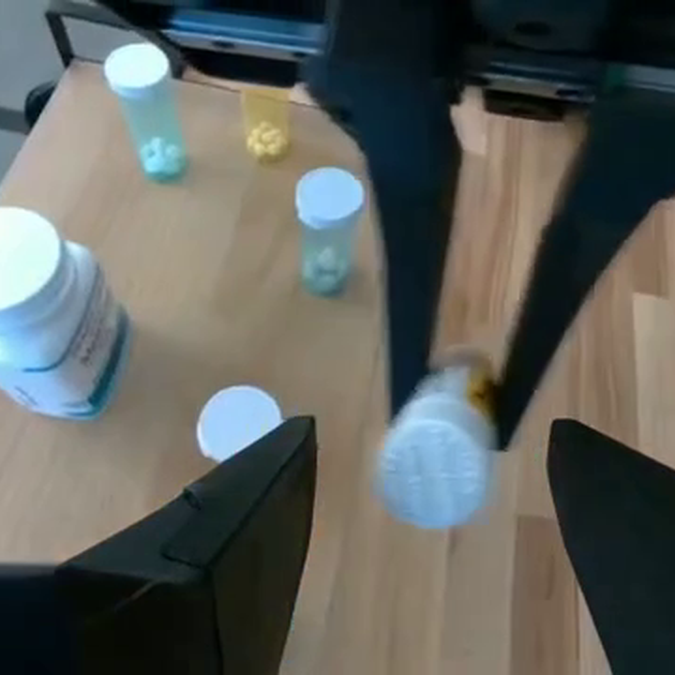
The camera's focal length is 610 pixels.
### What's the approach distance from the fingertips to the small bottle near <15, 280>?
roughly 8.4 cm

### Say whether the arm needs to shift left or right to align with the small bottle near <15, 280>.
left

